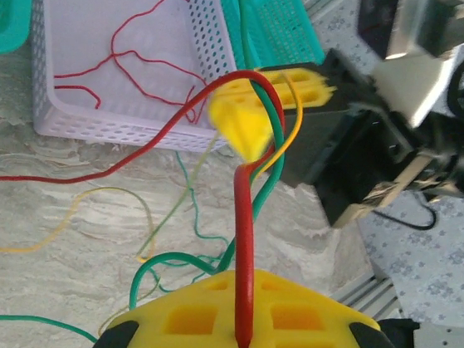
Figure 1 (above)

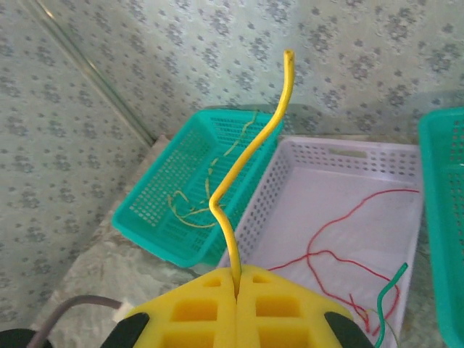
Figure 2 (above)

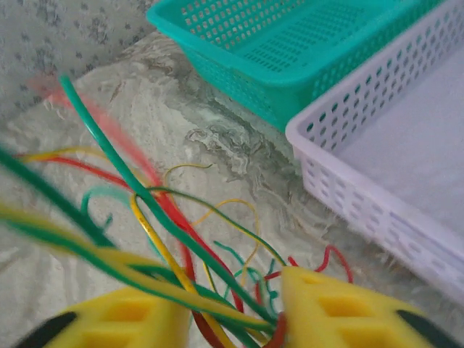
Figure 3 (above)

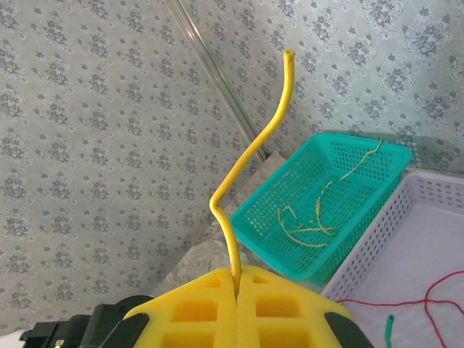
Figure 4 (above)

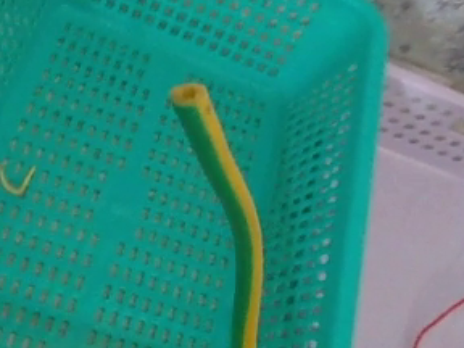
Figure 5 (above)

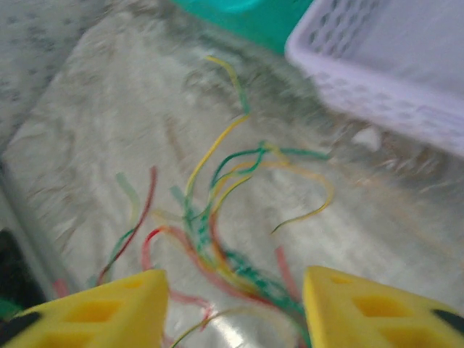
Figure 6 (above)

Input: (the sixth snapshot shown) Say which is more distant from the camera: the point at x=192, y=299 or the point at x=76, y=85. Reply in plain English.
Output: Between the point at x=76, y=85 and the point at x=192, y=299, the one that lies farther from the camera is the point at x=76, y=85.
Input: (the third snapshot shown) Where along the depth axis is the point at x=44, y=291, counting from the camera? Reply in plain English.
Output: The point at x=44, y=291 is at a depth of 26.6 centimetres.
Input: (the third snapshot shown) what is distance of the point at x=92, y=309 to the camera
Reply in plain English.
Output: The camera is separated from the point at x=92, y=309 by 6.6 centimetres.
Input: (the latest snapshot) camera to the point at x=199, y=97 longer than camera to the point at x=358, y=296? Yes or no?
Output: Yes.
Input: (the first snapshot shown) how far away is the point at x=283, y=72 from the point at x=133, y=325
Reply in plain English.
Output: Measured in 3D, the distance from the point at x=133, y=325 to the point at x=283, y=72 is 15.7 centimetres.
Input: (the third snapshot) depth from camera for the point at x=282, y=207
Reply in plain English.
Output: In camera coordinates, the point at x=282, y=207 has a depth of 26.4 centimetres.
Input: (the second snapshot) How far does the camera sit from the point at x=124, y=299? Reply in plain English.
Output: Relative to the camera, the point at x=124, y=299 sits at a depth of 58.3 centimetres.
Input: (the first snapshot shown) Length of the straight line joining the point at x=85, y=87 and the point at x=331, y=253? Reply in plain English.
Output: A string stretched from the point at x=85, y=87 to the point at x=331, y=253 would measure 51.8 centimetres.
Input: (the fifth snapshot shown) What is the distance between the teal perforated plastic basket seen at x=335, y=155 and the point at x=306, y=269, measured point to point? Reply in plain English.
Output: The real-world distance between the teal perforated plastic basket seen at x=335, y=155 and the point at x=306, y=269 is approximately 8.0 centimetres.
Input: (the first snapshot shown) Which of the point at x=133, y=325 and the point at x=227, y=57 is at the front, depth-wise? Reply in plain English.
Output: Depth-wise, of the point at x=133, y=325 and the point at x=227, y=57, the nearer is the point at x=133, y=325.
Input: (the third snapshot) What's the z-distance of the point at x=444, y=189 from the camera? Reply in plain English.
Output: Relative to the camera, the point at x=444, y=189 sits at a depth of 23.7 centimetres.
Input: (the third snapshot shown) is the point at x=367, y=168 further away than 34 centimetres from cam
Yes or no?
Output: No.
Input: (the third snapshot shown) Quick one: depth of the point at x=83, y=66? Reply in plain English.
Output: The range from the camera to the point at x=83, y=66 is 56.3 centimetres.
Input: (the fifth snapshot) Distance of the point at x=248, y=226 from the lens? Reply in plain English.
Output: From the lens, the point at x=248, y=226 is about 7.6 centimetres away.
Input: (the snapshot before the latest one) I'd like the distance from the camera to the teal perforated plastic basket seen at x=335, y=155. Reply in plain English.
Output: The teal perforated plastic basket seen at x=335, y=155 lies at roughly 41.6 centimetres from the camera.
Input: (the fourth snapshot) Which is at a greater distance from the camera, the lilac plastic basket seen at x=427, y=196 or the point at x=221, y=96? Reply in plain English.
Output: Of the lilac plastic basket seen at x=427, y=196 and the point at x=221, y=96, the one sitting further away is the point at x=221, y=96.
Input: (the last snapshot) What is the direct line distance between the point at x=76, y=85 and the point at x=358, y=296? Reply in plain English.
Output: The actual distance between the point at x=76, y=85 and the point at x=358, y=296 is close to 52.0 centimetres.
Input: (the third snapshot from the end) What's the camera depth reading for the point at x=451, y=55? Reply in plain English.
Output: The point at x=451, y=55 has a depth from the camera of 44.4 centimetres.
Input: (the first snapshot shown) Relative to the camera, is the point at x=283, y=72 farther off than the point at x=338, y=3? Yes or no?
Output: No.
